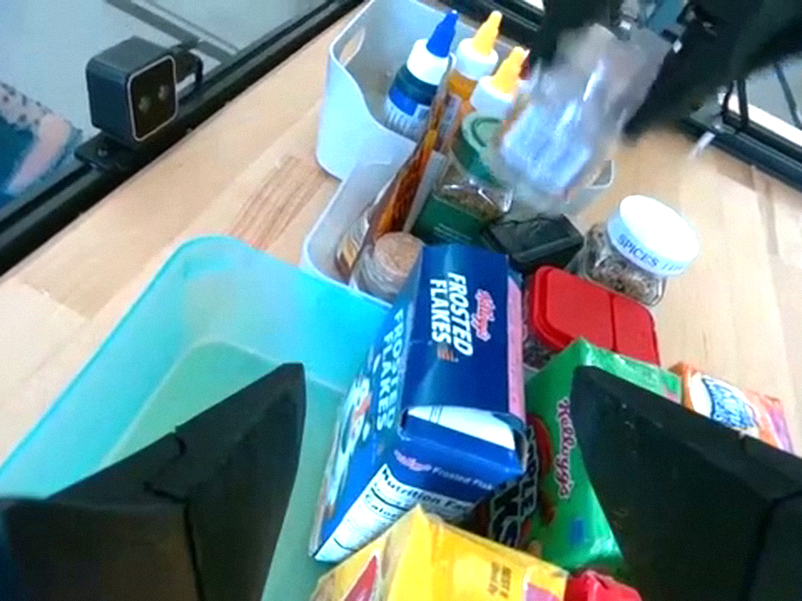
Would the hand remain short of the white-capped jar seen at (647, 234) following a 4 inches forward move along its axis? Yes.
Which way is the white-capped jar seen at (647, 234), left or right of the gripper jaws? Right.
